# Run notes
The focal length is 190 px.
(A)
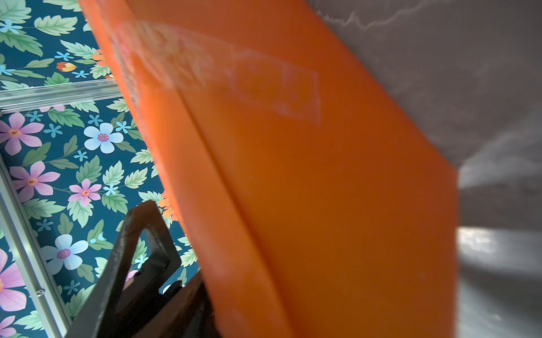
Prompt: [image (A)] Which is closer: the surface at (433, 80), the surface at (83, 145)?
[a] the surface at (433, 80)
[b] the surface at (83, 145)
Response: a

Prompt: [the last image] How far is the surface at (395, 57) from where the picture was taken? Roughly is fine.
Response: 3 inches

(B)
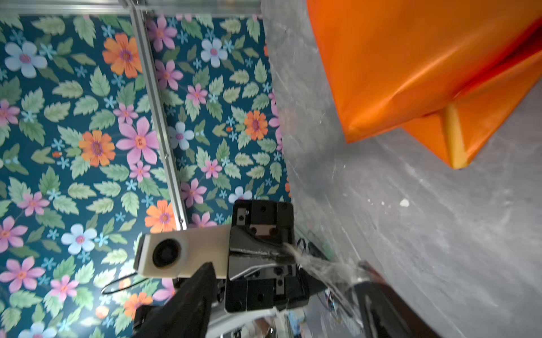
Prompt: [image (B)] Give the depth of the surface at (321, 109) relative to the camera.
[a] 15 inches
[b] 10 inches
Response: a

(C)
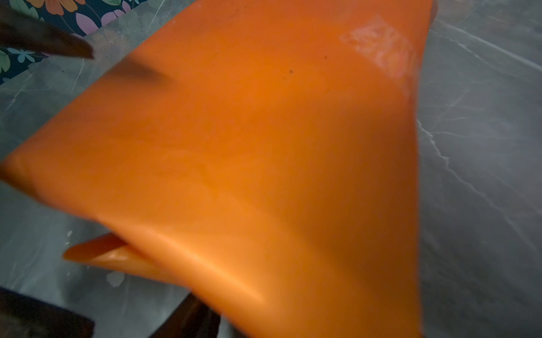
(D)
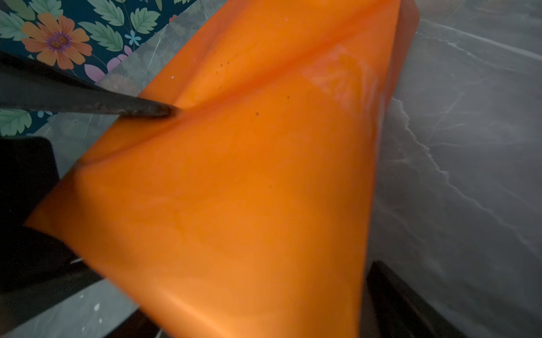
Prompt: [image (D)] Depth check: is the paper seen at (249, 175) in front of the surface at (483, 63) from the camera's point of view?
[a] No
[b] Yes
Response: b

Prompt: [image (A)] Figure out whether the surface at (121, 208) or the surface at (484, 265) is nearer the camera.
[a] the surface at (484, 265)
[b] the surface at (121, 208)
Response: a

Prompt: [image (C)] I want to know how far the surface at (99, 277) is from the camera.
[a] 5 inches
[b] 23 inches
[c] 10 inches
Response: a

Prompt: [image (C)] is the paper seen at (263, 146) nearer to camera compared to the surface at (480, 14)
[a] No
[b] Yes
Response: b

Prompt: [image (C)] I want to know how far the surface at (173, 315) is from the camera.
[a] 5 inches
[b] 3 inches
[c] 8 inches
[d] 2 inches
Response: b

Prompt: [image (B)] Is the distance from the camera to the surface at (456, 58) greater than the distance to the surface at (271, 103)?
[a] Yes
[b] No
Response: b

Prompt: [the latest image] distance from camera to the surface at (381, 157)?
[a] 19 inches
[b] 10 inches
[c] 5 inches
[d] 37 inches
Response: c

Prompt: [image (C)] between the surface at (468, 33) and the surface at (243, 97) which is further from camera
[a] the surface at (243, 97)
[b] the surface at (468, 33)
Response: b

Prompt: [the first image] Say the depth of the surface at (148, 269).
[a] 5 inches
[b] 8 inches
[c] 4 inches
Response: a

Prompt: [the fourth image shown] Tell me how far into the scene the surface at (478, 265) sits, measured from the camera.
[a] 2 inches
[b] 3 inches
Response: b

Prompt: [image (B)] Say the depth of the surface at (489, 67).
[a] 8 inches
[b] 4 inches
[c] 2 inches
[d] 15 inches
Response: b

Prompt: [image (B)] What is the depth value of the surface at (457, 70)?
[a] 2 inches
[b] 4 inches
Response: b

